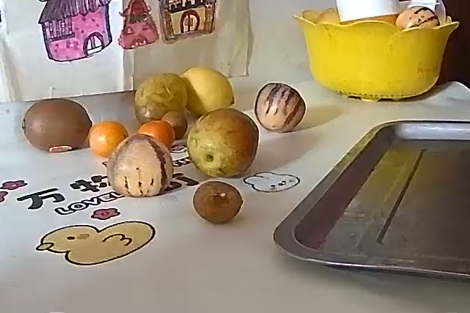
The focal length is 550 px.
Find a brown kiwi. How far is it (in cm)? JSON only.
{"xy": [56, 124], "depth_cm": 46.7}
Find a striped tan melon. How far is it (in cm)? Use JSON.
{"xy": [138, 165], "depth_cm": 36.4}
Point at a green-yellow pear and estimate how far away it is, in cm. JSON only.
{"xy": [221, 141], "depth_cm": 38.9}
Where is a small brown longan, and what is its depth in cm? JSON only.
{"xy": [218, 201], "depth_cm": 33.1}
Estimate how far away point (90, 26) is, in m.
0.528
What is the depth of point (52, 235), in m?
0.323
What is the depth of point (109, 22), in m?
0.539
